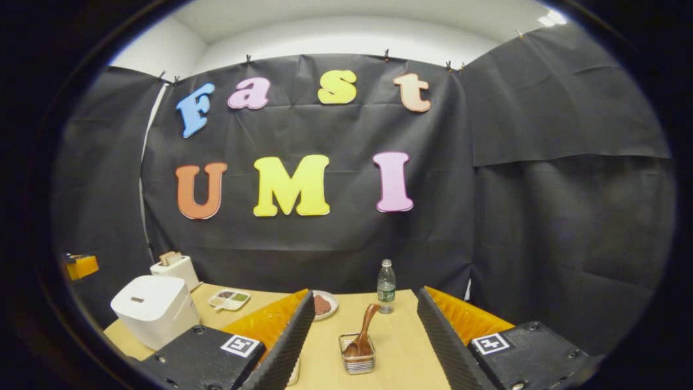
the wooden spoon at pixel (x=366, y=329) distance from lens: 0.395 metres
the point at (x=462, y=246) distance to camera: 0.928 metres
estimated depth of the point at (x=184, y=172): 0.846 metres
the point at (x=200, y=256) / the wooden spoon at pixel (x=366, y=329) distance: 0.897 metres
